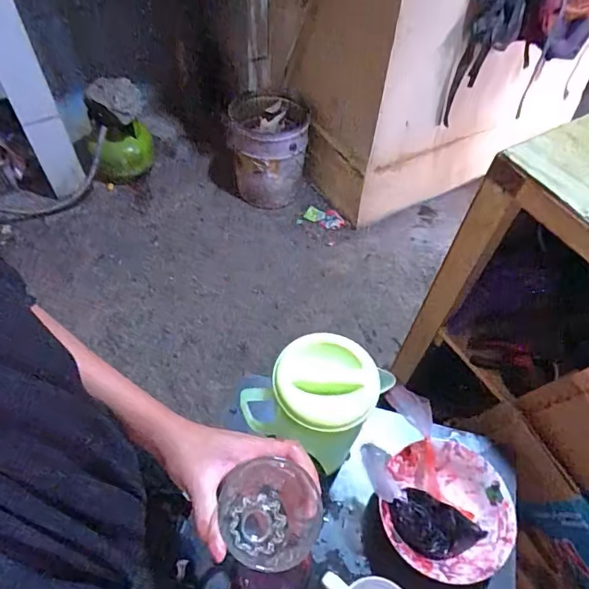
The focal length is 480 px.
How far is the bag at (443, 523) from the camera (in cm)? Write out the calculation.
Opposite edges: (394, 499), (464, 551)
Actual span ~ 10.1 cm
Span in the image = sqrt((464 - 394)**2 + (551 - 499)**2) = 87 px
Depth = focal length * actual span / span in the image = 480 * 10.1 / 87 = 55.7 cm
